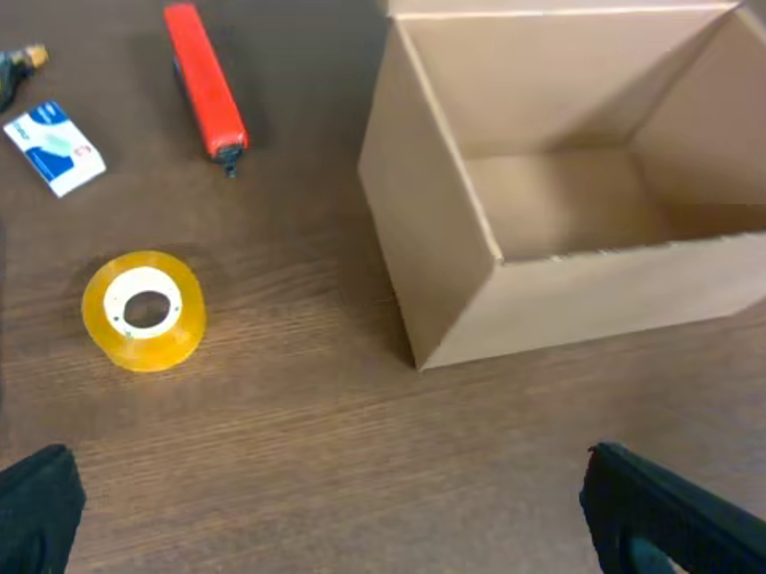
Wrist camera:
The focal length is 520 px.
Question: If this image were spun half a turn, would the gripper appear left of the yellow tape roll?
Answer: Yes.

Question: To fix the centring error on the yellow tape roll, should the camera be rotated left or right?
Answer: Left.

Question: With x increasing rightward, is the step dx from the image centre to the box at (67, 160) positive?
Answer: No.

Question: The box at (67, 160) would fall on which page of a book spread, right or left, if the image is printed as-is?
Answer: Left.

